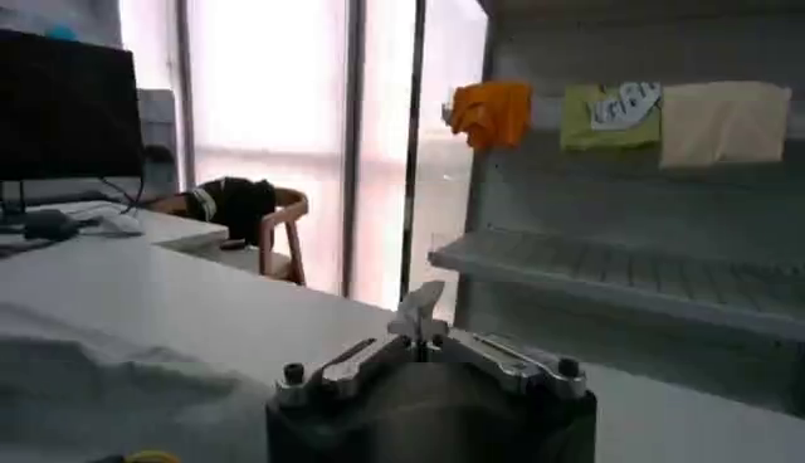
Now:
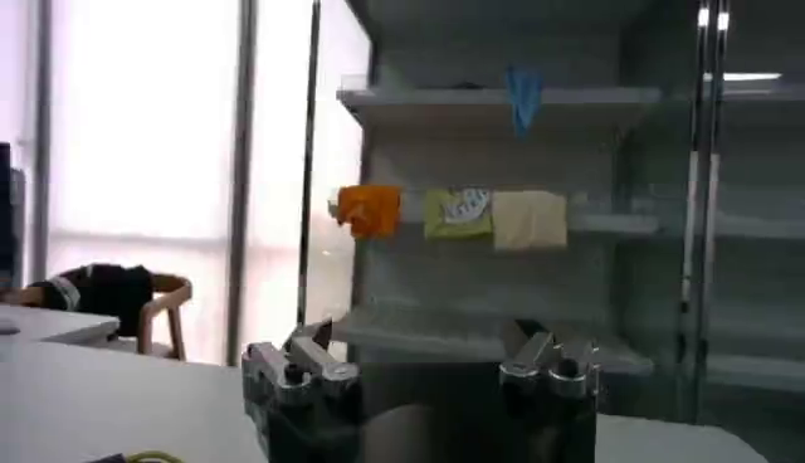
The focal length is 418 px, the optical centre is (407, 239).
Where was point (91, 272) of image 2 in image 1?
[224, 184]
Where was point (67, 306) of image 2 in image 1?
[205, 215]
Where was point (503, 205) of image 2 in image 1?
[680, 104]
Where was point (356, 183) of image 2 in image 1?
[477, 82]
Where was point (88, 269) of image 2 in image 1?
[222, 182]
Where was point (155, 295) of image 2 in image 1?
[277, 208]
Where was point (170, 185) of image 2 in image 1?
[289, 99]
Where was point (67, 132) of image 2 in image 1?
[201, 50]
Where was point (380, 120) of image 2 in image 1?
[509, 3]
